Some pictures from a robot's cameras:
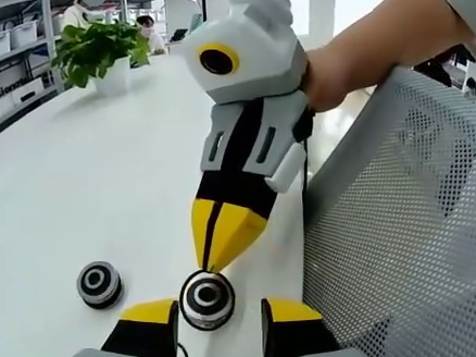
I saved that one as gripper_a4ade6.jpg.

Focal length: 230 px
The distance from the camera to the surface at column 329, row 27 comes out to 383 cm.
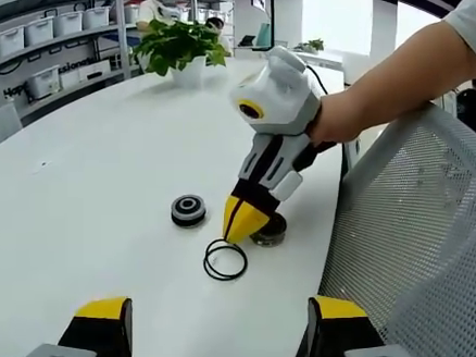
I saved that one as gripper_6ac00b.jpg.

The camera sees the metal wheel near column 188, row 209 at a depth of 26 cm.
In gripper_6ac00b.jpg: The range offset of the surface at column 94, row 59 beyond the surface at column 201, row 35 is 141 cm.
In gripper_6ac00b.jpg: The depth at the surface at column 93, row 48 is 210 cm.
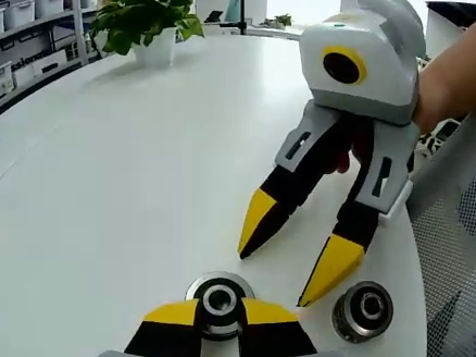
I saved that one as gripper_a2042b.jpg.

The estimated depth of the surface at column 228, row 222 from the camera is 19 cm.
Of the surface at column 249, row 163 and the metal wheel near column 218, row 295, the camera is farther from the surface at column 249, row 163.
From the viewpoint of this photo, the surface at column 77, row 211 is 19 cm away.
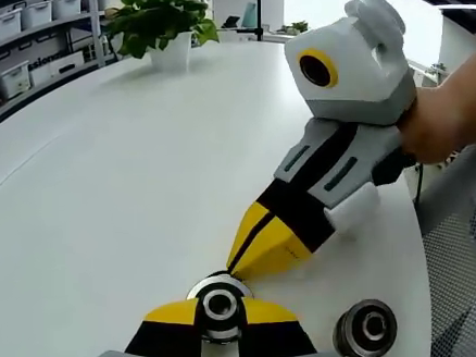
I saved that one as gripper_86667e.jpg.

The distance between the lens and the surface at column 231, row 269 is 14 cm.
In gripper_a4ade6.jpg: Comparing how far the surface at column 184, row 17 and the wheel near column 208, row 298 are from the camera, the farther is the surface at column 184, row 17.
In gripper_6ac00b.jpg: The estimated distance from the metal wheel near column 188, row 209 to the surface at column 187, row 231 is 3 cm.
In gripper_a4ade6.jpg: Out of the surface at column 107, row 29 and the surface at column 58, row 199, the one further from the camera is the surface at column 107, row 29.
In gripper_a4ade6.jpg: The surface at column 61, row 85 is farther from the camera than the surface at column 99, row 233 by 151 cm.
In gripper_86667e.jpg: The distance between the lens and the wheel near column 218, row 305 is 12 cm.
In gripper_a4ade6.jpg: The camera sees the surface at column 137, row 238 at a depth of 22 cm.
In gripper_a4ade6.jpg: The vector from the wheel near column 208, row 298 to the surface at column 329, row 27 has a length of 532 cm.
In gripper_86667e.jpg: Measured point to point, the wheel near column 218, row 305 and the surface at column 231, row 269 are 3 cm apart.
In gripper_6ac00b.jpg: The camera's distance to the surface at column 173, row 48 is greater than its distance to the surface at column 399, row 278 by 58 cm.
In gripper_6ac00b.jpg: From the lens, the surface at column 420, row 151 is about 21 cm away.
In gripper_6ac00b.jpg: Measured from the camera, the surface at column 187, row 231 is 26 cm away.
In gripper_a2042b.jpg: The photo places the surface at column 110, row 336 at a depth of 11 cm.
